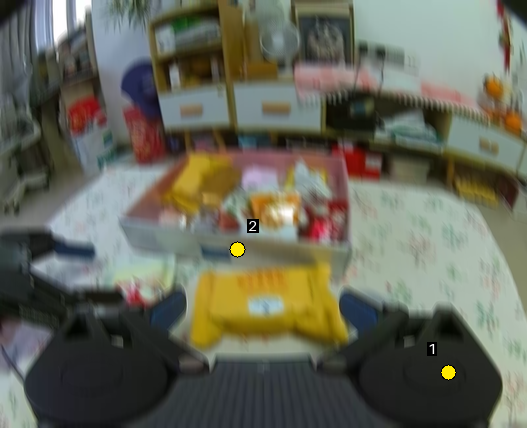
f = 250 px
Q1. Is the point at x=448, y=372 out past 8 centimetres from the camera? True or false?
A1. False.

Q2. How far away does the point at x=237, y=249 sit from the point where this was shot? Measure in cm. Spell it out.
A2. Twenty-two centimetres.

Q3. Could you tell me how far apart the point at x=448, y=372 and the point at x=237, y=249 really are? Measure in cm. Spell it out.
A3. Twenty centimetres.

